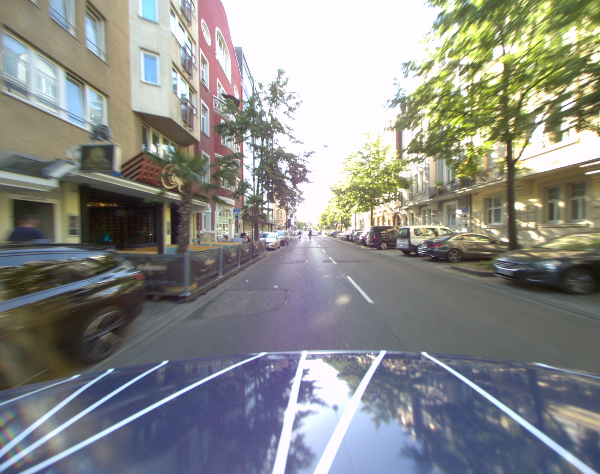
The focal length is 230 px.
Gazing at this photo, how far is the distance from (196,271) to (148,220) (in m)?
11.8

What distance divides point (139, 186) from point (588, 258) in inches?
523

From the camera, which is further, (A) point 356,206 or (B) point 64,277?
(A) point 356,206

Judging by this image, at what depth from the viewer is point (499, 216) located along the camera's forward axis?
16350 mm

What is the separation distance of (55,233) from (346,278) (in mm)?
9130

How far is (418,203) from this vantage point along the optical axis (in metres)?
23.7

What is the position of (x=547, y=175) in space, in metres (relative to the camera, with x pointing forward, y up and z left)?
(11.28, 3.05, -12.39)

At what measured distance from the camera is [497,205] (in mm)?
15062

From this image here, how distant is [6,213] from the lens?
5.97 meters

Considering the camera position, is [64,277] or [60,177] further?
[60,177]

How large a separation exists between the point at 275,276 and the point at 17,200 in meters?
7.34

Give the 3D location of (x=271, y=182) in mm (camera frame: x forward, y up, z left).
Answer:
(17117, 3998, 2046)

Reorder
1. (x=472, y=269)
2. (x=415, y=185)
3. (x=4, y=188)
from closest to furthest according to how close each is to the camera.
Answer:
(x=4, y=188), (x=472, y=269), (x=415, y=185)

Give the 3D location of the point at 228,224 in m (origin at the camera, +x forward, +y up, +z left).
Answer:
(21.91, 1.14, 6.63)

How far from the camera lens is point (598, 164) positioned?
882 centimetres

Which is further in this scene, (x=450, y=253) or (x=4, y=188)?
(x=450, y=253)

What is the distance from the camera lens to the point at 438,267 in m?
9.91

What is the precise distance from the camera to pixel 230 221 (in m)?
23.3

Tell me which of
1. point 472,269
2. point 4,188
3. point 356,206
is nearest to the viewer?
point 4,188

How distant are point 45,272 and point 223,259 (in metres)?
4.89

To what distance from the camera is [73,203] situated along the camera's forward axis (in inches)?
295

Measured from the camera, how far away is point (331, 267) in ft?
35.1

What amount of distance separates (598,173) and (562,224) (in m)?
2.70
